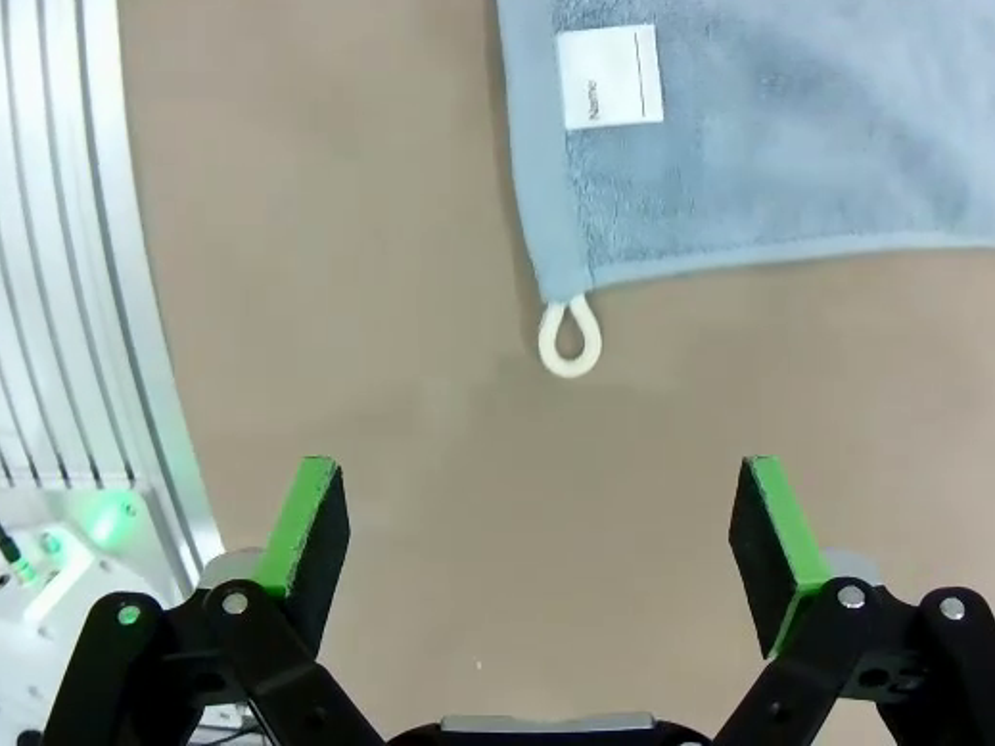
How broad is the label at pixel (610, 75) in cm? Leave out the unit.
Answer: 3.4
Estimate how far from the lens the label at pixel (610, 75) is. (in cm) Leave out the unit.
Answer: 22.1
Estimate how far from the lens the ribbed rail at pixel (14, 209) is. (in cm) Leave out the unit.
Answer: 35.8
